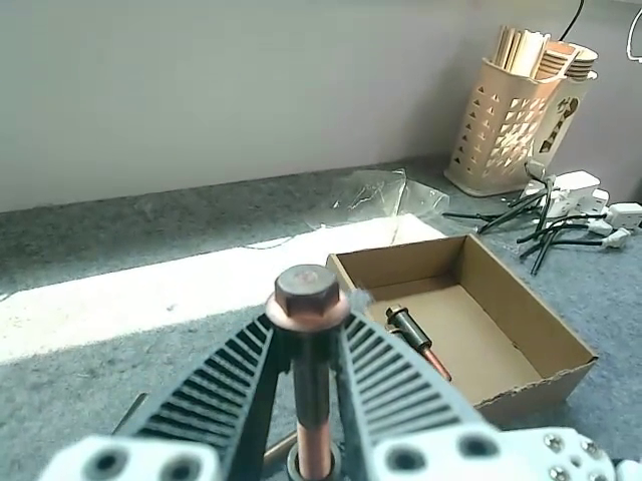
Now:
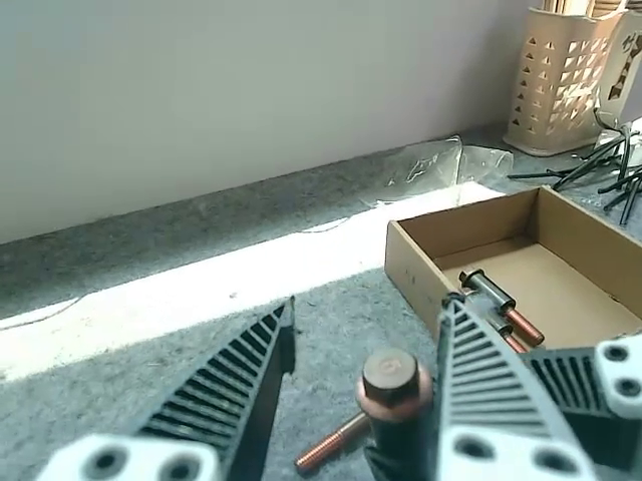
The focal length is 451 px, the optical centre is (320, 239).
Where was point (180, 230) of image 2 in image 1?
[121, 231]
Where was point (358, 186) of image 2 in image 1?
[305, 205]
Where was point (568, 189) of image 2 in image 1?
[492, 233]
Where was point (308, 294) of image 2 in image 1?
[244, 312]
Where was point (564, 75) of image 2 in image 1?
[504, 127]
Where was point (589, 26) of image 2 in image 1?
[531, 87]
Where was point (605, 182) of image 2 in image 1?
[525, 231]
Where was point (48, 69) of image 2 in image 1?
[1, 54]
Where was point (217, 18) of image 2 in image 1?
[184, 25]
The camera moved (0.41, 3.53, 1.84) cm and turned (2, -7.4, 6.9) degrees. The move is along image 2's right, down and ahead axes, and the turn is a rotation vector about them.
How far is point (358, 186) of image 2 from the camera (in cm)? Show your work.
Same point in image 1: (305, 205)
Lens distortion: small
Without the rotation = (305, 205) rotated by (-2, 7.4, -6.9) degrees = (360, 219)
Disparity in y = 219 − 186 = 33 px
Pixels from centre = 219 − 239 = -20 px
Depth = (focal length × move down − pixels from centre × move ahead) ÷ disparity = (451 × 3.53 − (-20) × 1.84) ÷ 33 = (1592.03 − (-36.8)) ÷ 33 = 1628.83 ÷ 33 = 49.4 cm
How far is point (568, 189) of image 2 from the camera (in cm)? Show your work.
Same point in image 1: (492, 233)
Lens distortion: small
Without the rotation = (492, 233) rotated by (-2, 7.4, -6.9) degrees = (561, 223)
Disparity in y = 223 − 189 = 34 px
Pixels from centre = 223 − 239 = -16 px
Depth = (focal length × move down − pixels from centre × move ahead) ÷ disparity = (451 × 3.53 − (-16) × 1.84) ÷ 34 = (1592.03 − (-29.44)) ÷ 34 = 1621.47 ÷ 34 = 47.7 cm
